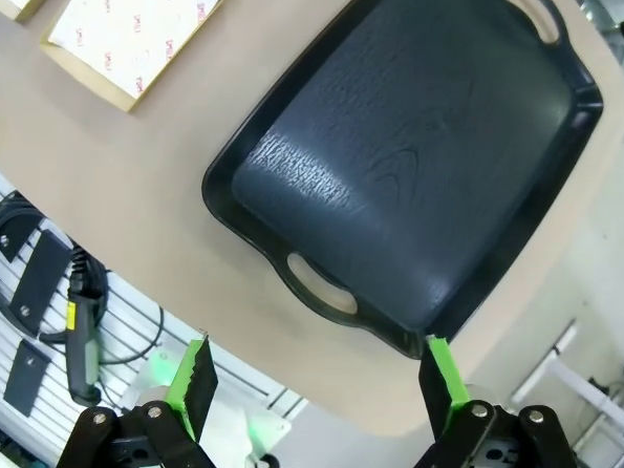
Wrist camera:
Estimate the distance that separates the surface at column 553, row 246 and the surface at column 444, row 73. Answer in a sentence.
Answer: The distance separating the surface at column 553, row 246 and the surface at column 444, row 73 is roughly 24.5cm.
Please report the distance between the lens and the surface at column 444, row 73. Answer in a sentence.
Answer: The estimated depth of the surface at column 444, row 73 from the camera is 33.6cm.
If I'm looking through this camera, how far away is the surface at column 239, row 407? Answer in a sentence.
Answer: The range from the camera to the surface at column 239, row 407 is 53.1cm.
